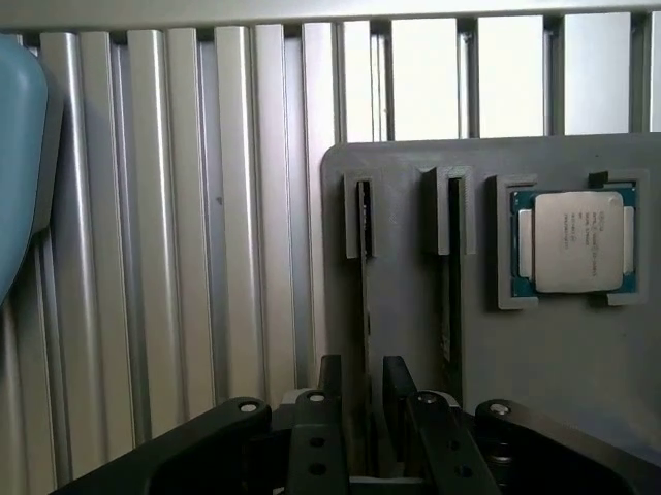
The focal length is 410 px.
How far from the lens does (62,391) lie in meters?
0.197

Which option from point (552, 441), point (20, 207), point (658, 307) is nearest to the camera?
point (552, 441)

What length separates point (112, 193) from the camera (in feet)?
0.630

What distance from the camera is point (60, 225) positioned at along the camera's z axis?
0.192 m

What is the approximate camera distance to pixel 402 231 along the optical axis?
183 mm

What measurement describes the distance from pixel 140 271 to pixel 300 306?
0.079 meters

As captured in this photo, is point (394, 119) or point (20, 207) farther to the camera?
point (394, 119)

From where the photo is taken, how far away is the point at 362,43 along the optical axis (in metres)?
0.187

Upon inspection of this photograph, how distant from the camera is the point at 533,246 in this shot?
6.70 inches

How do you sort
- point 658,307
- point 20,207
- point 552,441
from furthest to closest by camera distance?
point 658,307 > point 20,207 > point 552,441

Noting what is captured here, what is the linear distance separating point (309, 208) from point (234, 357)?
0.080 metres

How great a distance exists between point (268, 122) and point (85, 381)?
0.153m

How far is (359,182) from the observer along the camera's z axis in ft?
0.515

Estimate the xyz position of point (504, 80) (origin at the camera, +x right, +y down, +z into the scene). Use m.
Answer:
(0.081, -0.080, 0.187)

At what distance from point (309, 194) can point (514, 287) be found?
0.100 metres

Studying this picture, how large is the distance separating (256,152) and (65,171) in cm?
9.1

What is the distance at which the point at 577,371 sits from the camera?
18.6 cm

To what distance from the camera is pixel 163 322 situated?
0.194 metres

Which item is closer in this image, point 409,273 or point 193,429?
point 193,429

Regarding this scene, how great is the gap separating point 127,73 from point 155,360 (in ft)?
0.452

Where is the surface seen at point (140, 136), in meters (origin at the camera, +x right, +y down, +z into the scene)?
(-0.089, -0.055, 0.190)

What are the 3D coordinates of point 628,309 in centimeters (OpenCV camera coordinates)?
(13.7, 2.6, 18.4)
